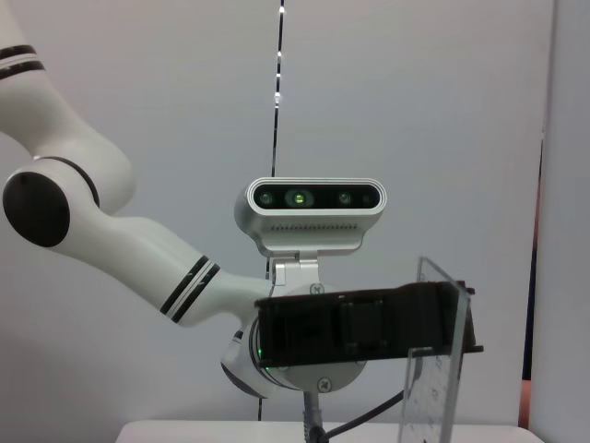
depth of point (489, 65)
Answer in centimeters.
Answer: 84.0 centimeters.
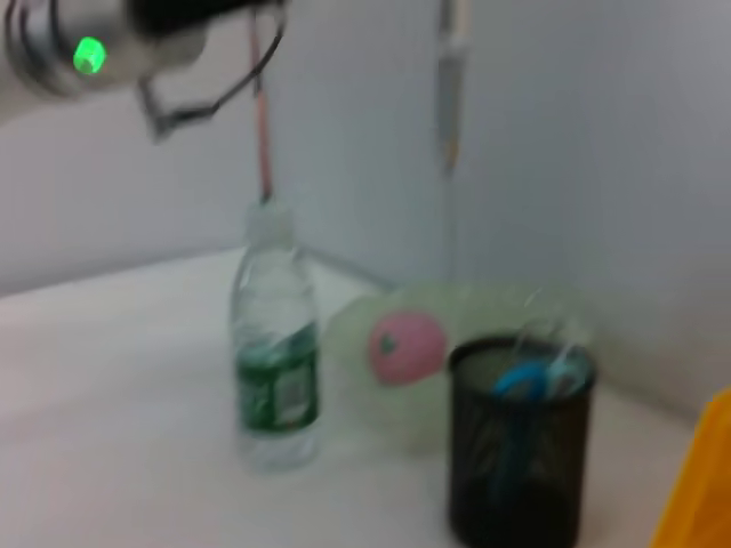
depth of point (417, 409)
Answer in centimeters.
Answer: 50.0 centimeters.
